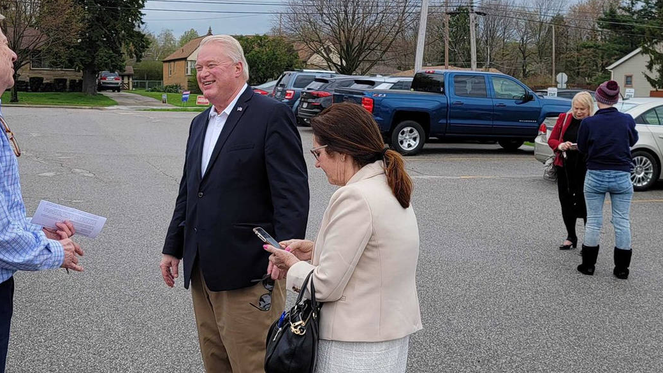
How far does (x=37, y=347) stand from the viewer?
485cm

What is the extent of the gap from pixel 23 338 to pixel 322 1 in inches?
2036

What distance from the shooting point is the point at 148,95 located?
61.2 metres

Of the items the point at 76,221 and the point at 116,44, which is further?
the point at 116,44

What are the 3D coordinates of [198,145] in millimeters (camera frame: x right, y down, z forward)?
(-623, -194, 3503)

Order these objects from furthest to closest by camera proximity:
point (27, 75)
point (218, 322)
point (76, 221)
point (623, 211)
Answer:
1. point (27, 75)
2. point (623, 211)
3. point (218, 322)
4. point (76, 221)

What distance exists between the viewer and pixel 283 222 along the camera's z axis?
3.29 meters

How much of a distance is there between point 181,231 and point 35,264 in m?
1.26

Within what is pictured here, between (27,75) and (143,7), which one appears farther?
(27,75)

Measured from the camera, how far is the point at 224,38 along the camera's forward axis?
11.3ft

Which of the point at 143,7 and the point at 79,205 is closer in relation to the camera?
the point at 79,205

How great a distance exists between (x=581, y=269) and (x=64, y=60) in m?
44.3

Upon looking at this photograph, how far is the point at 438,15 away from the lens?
69751mm

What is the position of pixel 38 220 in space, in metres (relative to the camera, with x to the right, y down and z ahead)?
(-1.12, 0.13, 2.79)

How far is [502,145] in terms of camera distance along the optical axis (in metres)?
20.5

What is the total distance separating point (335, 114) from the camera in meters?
2.85

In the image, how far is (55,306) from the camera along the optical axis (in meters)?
5.75

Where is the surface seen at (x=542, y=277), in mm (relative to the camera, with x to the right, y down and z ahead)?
(1986, 856, 7636)

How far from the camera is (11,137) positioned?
262 centimetres

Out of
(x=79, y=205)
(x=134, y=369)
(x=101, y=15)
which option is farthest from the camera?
(x=101, y=15)

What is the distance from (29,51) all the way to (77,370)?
41.0 meters

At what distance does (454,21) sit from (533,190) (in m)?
69.3

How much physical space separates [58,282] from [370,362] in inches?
176
